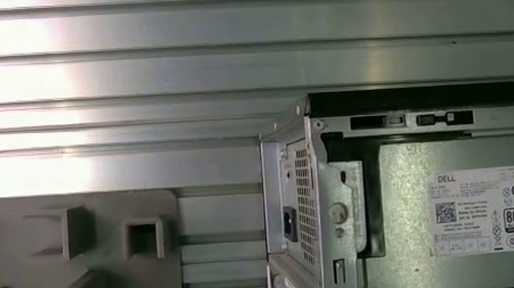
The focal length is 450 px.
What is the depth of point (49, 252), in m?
0.351
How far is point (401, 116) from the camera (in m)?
0.215
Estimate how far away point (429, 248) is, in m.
0.223
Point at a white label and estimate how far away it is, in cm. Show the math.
Position in the image: (511, 208)
Opposite edges: (499, 167), (506, 251)
Size in pixels = √((506 − 499)² + (251 − 167)²) = 84 px
True size ≈ 4.2 cm
Distance = focal length × true size ÷ size in pixels = 450 × 4.2 ÷ 84 = 22.5 cm
